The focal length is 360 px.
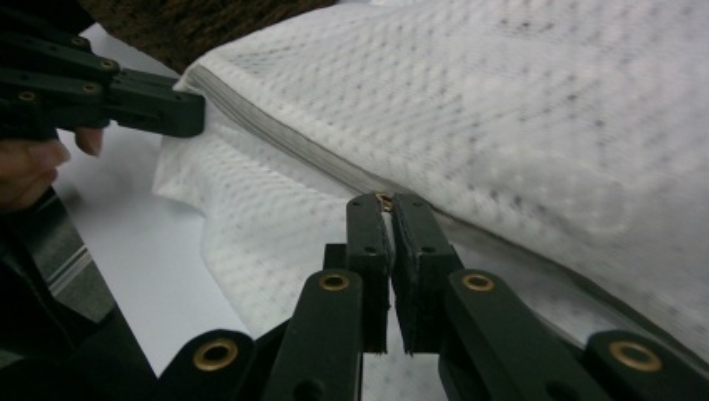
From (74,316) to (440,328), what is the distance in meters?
0.511

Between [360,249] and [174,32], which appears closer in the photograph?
[360,249]

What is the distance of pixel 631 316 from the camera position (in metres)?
0.090

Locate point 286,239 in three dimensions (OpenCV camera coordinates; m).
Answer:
(-0.026, 0.015, 0.143)

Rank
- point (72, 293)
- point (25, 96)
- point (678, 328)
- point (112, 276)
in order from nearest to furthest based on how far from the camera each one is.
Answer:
point (678, 328) < point (25, 96) < point (112, 276) < point (72, 293)

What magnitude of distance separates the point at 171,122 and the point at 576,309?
0.180 m

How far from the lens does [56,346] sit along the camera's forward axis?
1.374ft

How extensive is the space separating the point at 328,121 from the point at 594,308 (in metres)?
0.107

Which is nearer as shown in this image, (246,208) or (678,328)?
(678,328)

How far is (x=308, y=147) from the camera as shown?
0.475 ft

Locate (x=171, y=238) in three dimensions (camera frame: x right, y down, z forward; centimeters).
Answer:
(-9.6, 1.9, 19.2)

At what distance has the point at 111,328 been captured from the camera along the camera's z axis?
32.7 centimetres

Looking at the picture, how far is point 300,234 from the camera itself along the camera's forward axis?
139mm

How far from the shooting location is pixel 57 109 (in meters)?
0.154

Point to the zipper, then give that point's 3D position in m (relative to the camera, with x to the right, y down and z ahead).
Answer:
(276, 139), at (-0.033, -0.027, 0.159)

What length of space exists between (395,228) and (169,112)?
134mm

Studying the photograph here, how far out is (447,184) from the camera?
0.111 m

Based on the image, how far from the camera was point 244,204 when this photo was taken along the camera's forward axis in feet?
0.537
